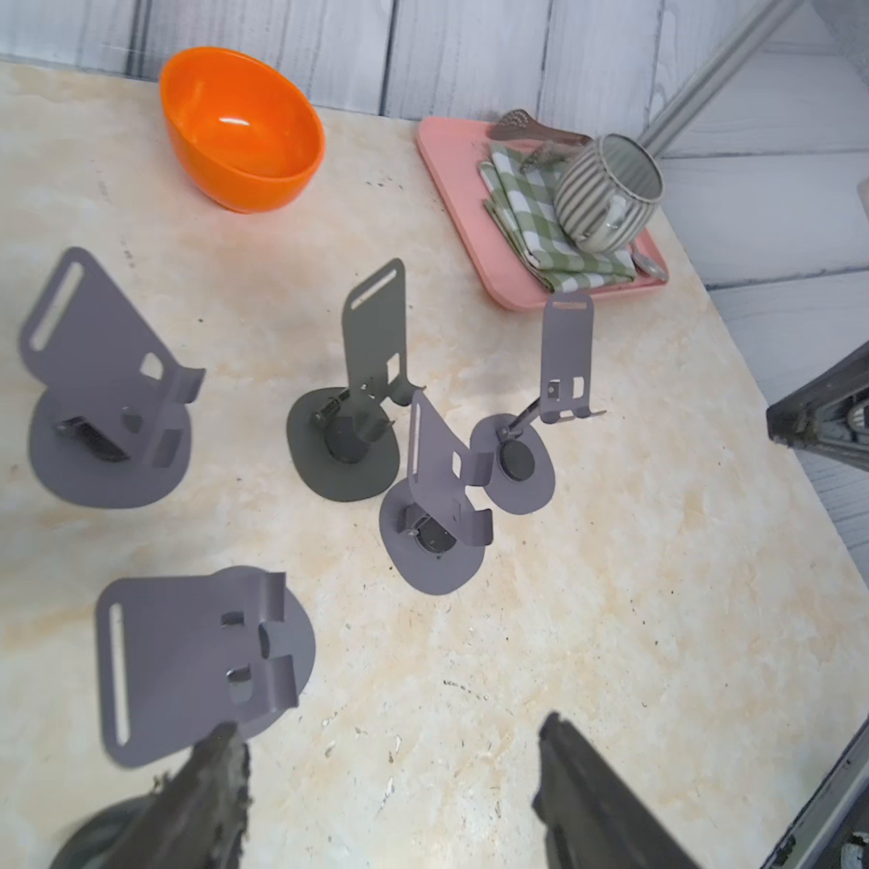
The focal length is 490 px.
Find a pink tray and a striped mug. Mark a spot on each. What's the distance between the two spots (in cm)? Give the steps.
Pink tray: at (451, 172), depth ≈ 49.5 cm
Striped mug: at (606, 191), depth ≈ 46.5 cm
Offset in the image plane ≈ 14.7 cm
Depth offset = 49.5 - 46.5 = 3.0 cm
Distance = √(offset in the image plane² + depth offset²) = √(14.7² + 3.0²) = 15.0 cm
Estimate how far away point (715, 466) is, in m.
0.521
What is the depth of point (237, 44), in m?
0.401
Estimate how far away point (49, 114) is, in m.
0.336
